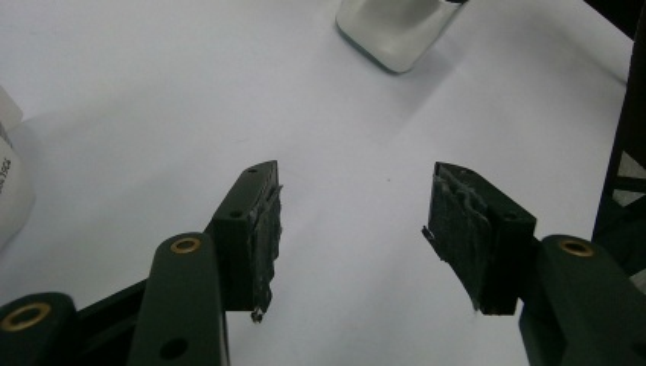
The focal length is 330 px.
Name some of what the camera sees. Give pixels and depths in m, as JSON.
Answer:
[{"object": "container", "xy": [392, 29], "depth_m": 0.227}]

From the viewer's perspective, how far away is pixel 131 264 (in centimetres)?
14.2

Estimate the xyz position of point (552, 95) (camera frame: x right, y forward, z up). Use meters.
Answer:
(0.218, 0.312, 0.084)

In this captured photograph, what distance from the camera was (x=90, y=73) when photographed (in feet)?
0.571

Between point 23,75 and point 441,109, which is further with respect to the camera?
point 441,109

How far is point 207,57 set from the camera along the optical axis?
203 millimetres

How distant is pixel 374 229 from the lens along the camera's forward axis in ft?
0.617

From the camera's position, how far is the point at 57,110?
160 mm

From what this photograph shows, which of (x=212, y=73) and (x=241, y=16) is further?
(x=241, y=16)

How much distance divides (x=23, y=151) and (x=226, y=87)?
10.1cm

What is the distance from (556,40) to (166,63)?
0.400 m

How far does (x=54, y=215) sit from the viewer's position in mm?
141

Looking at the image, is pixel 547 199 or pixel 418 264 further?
pixel 547 199

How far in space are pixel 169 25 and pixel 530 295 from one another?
0.229m

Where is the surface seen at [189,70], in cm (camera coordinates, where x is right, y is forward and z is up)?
(-7.9, 19.5, 6.6)

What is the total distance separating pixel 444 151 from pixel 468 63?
109mm

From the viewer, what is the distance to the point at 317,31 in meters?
0.245

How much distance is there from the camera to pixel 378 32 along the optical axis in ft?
0.760
